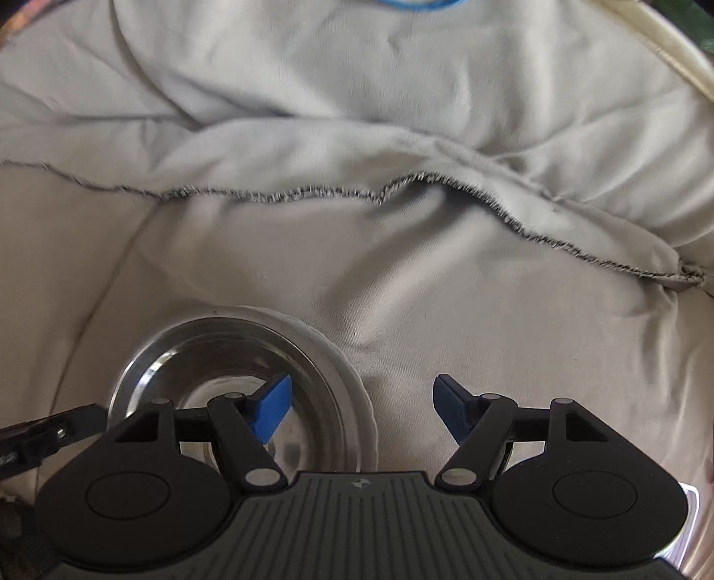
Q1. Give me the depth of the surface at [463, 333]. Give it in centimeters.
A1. about 26.0 cm

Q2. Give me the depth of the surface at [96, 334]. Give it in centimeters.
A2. about 24.7 cm

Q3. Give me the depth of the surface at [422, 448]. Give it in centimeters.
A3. about 21.5 cm

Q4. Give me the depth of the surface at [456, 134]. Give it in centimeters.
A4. about 33.8 cm

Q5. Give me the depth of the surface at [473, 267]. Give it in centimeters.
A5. about 29.1 cm

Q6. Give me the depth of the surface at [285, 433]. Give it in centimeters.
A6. about 19.0 cm

